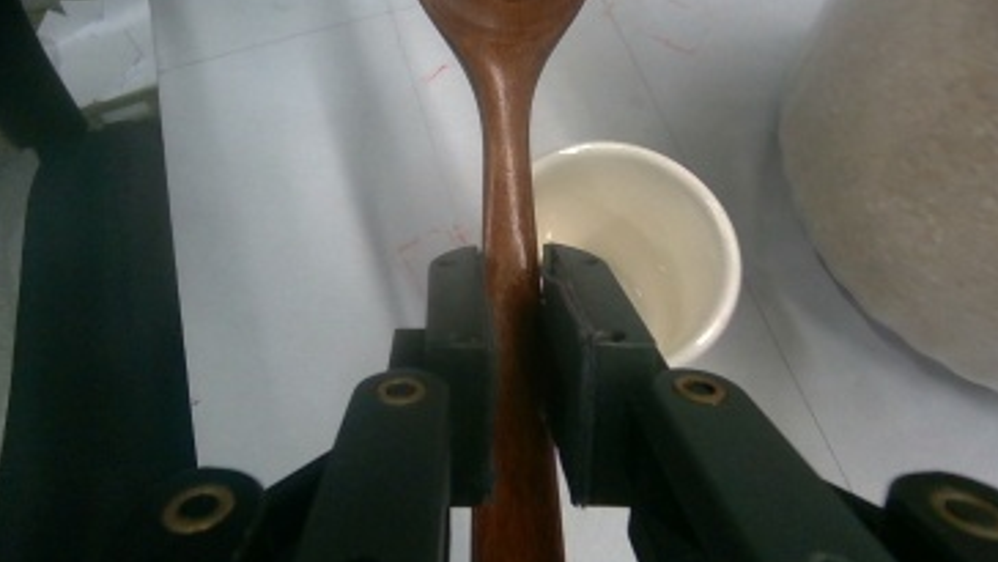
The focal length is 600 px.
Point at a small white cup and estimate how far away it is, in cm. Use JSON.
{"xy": [629, 206], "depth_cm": 17.4}
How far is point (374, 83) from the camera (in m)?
0.254
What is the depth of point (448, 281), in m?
0.089
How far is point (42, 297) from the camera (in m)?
0.289
